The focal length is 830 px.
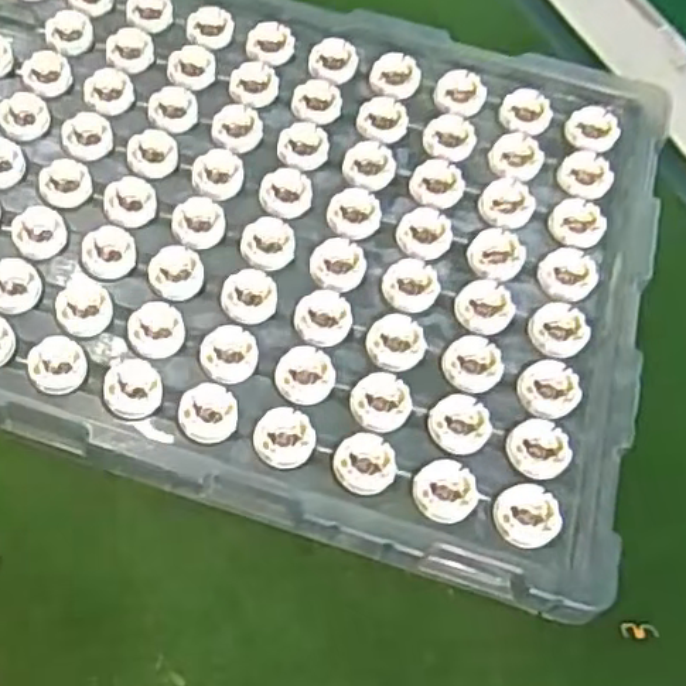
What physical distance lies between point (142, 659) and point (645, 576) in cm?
19.2

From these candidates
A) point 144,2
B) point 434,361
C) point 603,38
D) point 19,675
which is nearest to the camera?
point 19,675

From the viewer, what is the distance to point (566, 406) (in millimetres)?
353

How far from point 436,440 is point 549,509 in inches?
1.88

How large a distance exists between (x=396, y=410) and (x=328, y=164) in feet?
0.41

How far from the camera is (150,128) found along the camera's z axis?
14.74 inches

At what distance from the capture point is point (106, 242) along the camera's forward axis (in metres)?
0.34

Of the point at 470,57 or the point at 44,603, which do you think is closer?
the point at 44,603

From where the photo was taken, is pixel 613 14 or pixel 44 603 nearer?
pixel 44 603

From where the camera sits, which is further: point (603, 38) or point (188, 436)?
point (603, 38)

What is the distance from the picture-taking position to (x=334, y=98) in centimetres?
40.4

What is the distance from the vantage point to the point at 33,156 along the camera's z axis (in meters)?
0.36

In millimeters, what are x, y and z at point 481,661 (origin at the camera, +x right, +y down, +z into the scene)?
(47, 115, 307)

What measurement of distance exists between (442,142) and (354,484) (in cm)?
17.3

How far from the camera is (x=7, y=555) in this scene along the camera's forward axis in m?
0.28

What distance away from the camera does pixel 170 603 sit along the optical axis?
0.29m

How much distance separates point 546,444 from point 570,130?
162 mm

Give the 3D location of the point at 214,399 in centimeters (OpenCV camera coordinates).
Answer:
(-5.2, 2.3, 31.9)

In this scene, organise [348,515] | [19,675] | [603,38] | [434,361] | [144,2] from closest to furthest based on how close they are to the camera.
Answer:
1. [19,675]
2. [348,515]
3. [434,361]
4. [144,2]
5. [603,38]

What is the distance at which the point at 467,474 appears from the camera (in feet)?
1.07

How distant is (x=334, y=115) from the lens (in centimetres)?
40.0

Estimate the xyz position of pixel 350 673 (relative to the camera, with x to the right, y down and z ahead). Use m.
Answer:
(0.001, 0.119, 0.296)

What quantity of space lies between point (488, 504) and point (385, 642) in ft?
0.22
